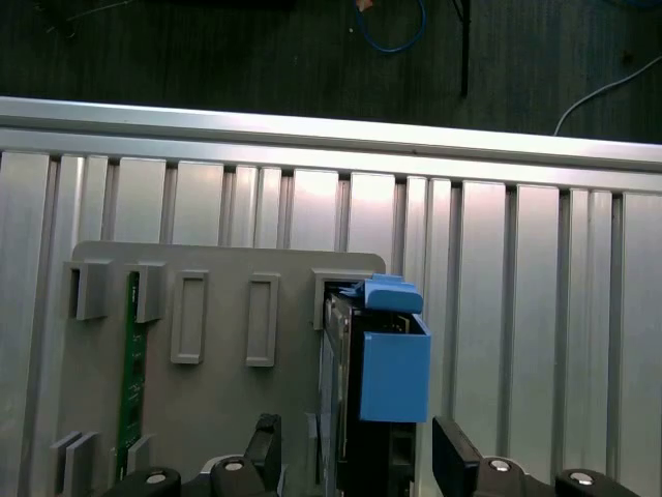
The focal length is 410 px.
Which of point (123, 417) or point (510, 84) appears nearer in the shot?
point (123, 417)

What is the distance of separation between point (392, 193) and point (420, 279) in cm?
6.2

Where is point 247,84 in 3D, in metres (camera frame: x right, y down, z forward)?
(-0.233, -0.470, 1.134)

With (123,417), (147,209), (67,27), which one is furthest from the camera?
(67,27)

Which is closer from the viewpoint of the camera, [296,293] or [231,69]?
[296,293]

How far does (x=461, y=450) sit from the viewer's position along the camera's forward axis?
11.0 cm

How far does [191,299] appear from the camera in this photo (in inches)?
10.22

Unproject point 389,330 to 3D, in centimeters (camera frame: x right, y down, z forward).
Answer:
(1.8, 2.4, 12.4)

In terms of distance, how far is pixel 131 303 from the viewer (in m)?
0.24

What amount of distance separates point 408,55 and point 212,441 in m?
1.17

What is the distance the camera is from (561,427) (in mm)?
281

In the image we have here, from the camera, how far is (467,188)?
0.29m

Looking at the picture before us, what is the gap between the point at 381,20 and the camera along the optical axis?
3.822ft

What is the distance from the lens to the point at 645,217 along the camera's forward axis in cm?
29.2

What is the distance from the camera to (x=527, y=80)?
3.866ft

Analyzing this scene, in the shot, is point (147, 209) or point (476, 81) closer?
point (147, 209)

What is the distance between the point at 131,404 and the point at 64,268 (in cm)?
9.1

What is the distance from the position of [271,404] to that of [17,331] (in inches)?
6.85

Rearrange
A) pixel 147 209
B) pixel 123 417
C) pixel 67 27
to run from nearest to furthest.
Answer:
pixel 123 417 → pixel 147 209 → pixel 67 27

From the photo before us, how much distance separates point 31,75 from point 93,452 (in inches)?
49.39

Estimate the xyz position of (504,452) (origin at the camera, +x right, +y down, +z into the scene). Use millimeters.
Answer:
(119, 138, 280)

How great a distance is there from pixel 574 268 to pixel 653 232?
65 mm

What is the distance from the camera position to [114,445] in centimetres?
25.8
